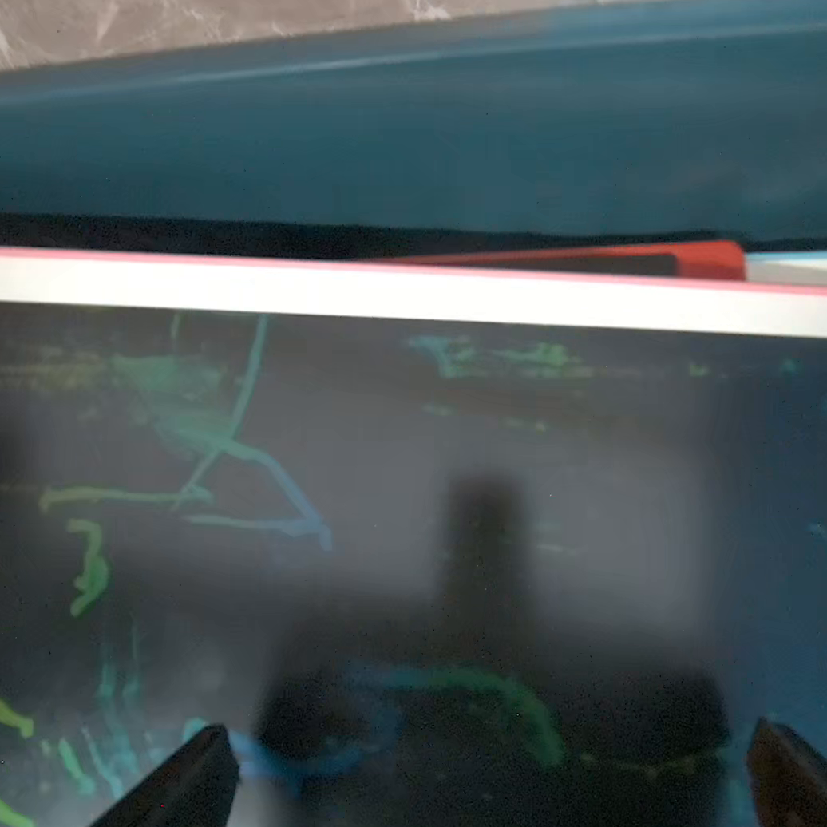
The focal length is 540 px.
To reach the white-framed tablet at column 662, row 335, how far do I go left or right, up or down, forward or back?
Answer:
Right: 35 mm, then up: 57 mm, then forward: 50 mm.
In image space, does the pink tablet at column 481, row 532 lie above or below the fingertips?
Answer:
Above.
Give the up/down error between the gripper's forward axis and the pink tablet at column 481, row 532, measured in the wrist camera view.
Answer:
Up: 25 mm.
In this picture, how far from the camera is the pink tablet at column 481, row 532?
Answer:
110 mm.
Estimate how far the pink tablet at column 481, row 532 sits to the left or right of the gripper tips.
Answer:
Left: 4 mm.
